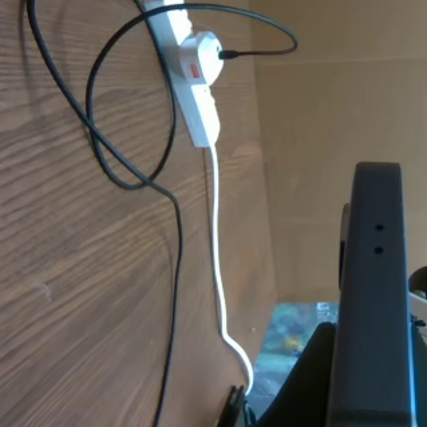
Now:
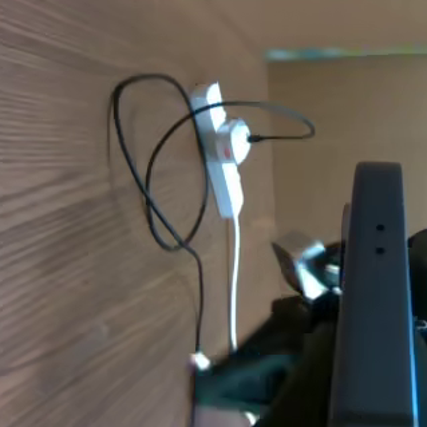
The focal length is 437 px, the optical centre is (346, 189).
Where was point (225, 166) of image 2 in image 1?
[194, 87]
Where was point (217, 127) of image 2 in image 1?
[181, 41]
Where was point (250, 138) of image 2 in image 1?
[223, 54]
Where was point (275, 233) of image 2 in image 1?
[261, 160]
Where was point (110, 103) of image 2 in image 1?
[21, 4]
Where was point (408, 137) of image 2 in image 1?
[406, 52]
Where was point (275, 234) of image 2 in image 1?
[261, 162]
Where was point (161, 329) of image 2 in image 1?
[126, 279]
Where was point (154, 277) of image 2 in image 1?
[111, 222]
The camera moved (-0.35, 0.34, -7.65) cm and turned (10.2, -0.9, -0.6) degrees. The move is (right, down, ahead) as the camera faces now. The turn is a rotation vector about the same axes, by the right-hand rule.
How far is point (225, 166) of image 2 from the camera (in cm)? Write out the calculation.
Same point in image 1: (194, 87)
Lens distortion: small
Without the rotation = (194, 87) rotated by (-10.2, 0.9, 0.6) degrees = (206, 165)
Parallax in x = 206 - 225 = -19 px
Pixels from centre = 206 - 346 = -140 px
Depth = (focal length × move right - pixels from centre × move ahead) / parallax = (437 × (-0.35) - (-140) × (-7.65)) / (-19) = (-152.95 - 1071) / (-19) = -1223.95 / (-19) = 64.4 cm
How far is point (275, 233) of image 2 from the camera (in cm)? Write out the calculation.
Same point in image 1: (261, 160)
Lens distortion: small
Without the rotation = (261, 160) rotated by (-10.2, 0.9, 0.6) degrees = (268, 237)
Parallax in x = 268 - 275 = -7 px, too small to triangulate
Depth ≈ 108.7 cm
